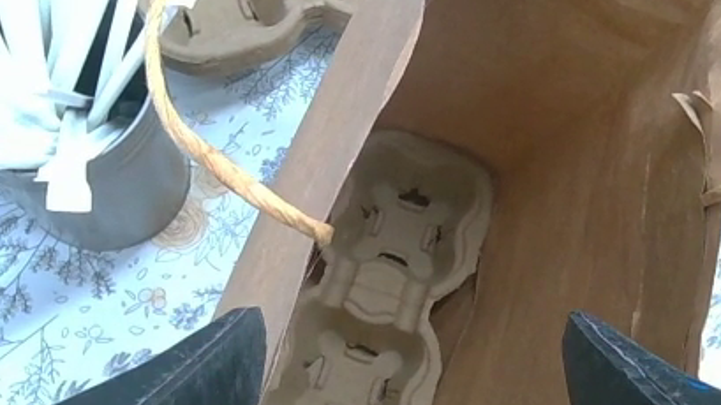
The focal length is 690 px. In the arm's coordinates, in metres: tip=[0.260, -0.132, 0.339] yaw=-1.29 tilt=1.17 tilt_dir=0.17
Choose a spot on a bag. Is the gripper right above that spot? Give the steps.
Bag: at (572, 57)
Going straight down, the gripper lands at: (300, 400)
Gap right in the image ≈ 0.097 m
Gap up in the image ≈ 0.140 m
Image right, in the arm's axes = (cos(yaw), sin(yaw)) = (cos(-1.29), sin(-1.29)) = (0.277, -0.961)
Image up, in the arm's axes = (-sin(yaw), cos(yaw)) = (0.961, 0.277)
Move = gap right * image right + gap up * image up = 0.097 * (0.277, -0.961) + 0.140 * (0.961, 0.277) = (0.161, -0.054) m
Goal = tip + move = (0.260, -0.132) + (0.161, -0.054) = (0.421, -0.186) m
Distance to move = sqrt(0.161^2 + (-0.054)^2) = 0.170 m
Lined up (within 0.02 m)? 0.170 >= 0.02, so no
